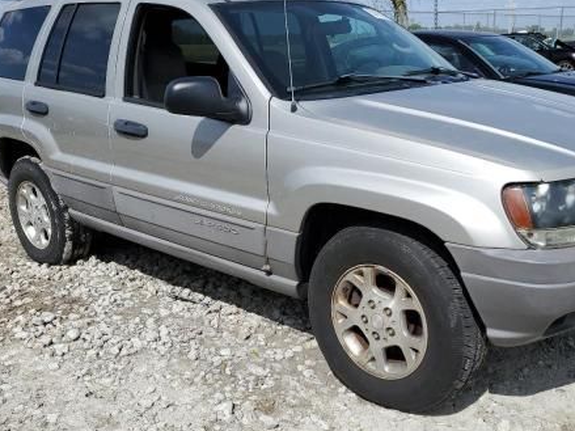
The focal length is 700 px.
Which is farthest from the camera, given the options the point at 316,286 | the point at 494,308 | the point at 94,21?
the point at 94,21

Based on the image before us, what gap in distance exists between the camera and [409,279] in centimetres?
291

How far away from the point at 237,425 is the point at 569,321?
150cm

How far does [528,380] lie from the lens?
11.3ft

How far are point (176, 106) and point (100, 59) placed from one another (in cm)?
121

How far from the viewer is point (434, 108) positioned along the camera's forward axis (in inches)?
128

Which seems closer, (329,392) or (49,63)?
(329,392)

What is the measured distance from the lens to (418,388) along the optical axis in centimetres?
303

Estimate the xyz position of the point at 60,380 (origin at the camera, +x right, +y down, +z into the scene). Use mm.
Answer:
(-1143, 834, 3640)

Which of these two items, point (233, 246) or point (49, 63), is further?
point (49, 63)

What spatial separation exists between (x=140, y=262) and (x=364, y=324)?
8.31ft

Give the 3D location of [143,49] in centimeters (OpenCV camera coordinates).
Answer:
(-84, -97, 414)

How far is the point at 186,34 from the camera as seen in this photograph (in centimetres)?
394

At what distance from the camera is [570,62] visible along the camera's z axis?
17.2 metres

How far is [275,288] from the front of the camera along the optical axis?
361 centimetres

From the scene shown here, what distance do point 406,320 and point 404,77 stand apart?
144 cm

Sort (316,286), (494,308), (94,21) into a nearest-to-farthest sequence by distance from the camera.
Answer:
(494,308)
(316,286)
(94,21)

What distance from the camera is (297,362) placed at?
146 inches

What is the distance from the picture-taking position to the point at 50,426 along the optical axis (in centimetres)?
324

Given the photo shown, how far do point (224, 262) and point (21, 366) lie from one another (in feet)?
3.91

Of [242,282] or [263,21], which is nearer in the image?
[263,21]

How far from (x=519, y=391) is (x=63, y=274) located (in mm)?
3235

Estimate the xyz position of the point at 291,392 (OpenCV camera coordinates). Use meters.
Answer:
(0.02, 0.86, 3.43)
